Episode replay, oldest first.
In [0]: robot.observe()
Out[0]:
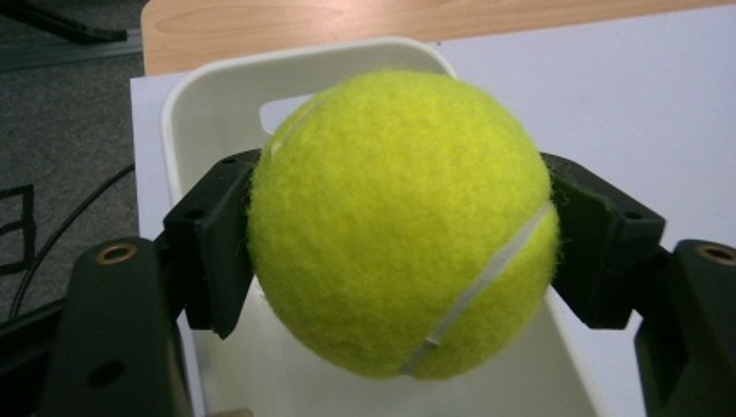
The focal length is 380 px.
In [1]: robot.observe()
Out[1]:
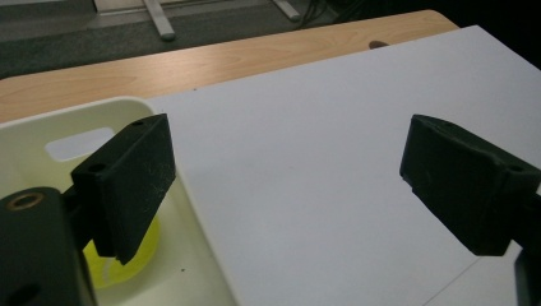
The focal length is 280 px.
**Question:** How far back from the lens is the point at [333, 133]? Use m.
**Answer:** 0.326

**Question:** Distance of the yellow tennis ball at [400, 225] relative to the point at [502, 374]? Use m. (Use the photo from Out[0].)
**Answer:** 0.104

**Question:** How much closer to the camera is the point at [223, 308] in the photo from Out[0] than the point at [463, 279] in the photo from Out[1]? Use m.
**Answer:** 0.172

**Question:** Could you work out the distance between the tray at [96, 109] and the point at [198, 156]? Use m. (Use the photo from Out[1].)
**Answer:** 0.107

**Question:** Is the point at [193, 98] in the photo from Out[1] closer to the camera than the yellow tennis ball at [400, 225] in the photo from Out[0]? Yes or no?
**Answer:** no

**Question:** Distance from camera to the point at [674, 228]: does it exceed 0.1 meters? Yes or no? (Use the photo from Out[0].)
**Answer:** yes

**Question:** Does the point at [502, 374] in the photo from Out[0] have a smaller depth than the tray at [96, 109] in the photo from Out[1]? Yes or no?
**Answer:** yes

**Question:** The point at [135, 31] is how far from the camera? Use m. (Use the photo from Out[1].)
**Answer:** 1.420

